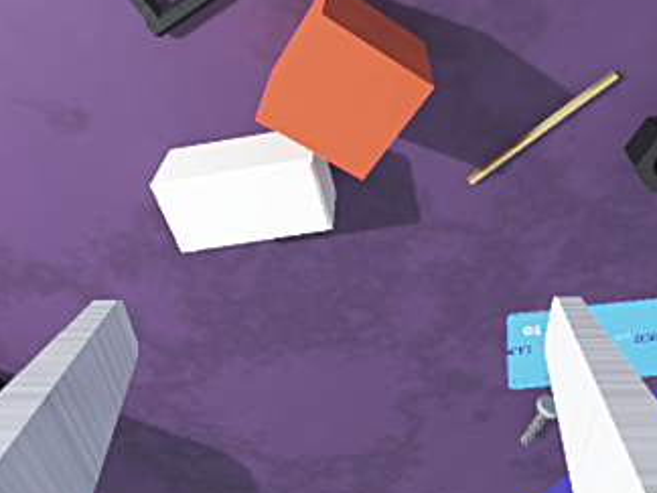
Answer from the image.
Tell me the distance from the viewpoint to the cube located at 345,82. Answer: It's about 6.8 inches away.
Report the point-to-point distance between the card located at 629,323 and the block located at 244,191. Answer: About 7.6 inches apart.
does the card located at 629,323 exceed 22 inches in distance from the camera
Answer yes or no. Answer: No.
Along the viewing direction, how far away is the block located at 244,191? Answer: It's roughly 8.3 inches from the lens.
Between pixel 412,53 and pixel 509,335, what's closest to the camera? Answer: That would be pixel 412,53.
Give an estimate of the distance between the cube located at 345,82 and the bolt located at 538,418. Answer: About 8.9 inches, straight-line.
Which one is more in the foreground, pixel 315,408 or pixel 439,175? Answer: Pixel 439,175 sits closer.
